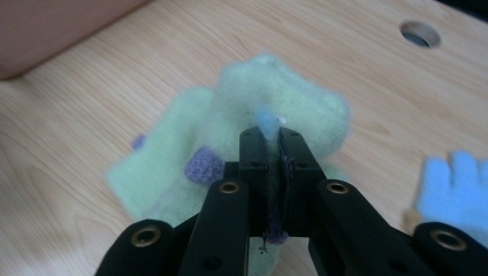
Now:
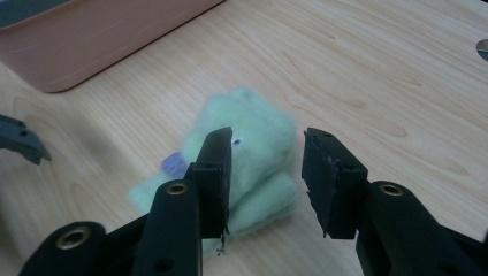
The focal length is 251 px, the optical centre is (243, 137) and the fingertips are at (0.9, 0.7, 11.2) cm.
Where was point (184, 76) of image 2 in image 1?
[139, 60]
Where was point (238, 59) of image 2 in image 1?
[191, 42]
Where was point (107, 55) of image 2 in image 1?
[57, 41]
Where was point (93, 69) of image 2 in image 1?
[42, 55]
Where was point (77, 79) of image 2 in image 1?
[26, 66]
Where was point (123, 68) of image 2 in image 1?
[75, 54]
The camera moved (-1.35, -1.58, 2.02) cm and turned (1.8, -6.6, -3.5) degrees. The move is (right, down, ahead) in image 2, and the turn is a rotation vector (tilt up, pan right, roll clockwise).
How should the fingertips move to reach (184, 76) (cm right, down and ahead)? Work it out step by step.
In image 1: (139, 60)
Lens distortion: small
Without the rotation = (139, 60) rotated by (-1.8, 6.6, 3.5) degrees = (177, 66)
Parallax in y = 66 − 76 = -10 px
Pixels from centre = 66 − 137 = -71 px
Depth = (focal length × move down − pixels from centre × move ahead) ÷ parallax = (251 × (-1.58) − (-71) × 2.02) ÷ (-10) = (-396.58 − (-143.42)) ÷ (-10) = -253.16 ÷ (-10) = 25.3 cm
Right of the camera = (x − centre x) × depth ÷ focal length = (184 − 243) × 25.3 ÷ 251 = -5.9 cm
Down from the camera = (y − centre y) × depth ÷ focal length = (76 − 137) × 25.3 ÷ 251 = -6.1 cm
Offset = (right, down, depth) − fingertips = (-5.9, -6.1, 25.3) − (0.9, 0.7, 11.2) = (-6.8, -6.8, 14.1) cm
Would closing now pinch that exact spot? no
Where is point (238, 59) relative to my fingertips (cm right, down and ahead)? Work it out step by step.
In image 1: (191, 42)
Lens distortion: small
Without the rotation = (191, 42) rotated by (-1.8, 6.6, 3.5) degrees = (226, 50)
Parallax in x = 226 − 238 = -12 px
Pixels from centre = 226 − 243 = -17 px
Depth = (focal length × move right − pixels from centre × move ahead) ÷ parallax = (251 × (-1.35) − (-17) × 2.02) ÷ (-12) = (-338.85 − (-34.34)) ÷ (-12) = -304.51 ÷ (-12) = 25.4 cm
Right of the camera = (x − centre x) × depth ÷ focal length = (238 − 243) × 25.4 ÷ 251 = -0.5 cm
Down from the camera = (y − centre y) × depth ÷ focal length = (59 − 137) × 25.4 ÷ 251 = -7.9 cm
Offset = (right, down, depth) − fingertips = (-0.5, -7.9, 25.4) − (0.9, 0.7, 11.2) = (-1.4, -8.6, 14.2) cm
Would closing now pinch that exact spot? no
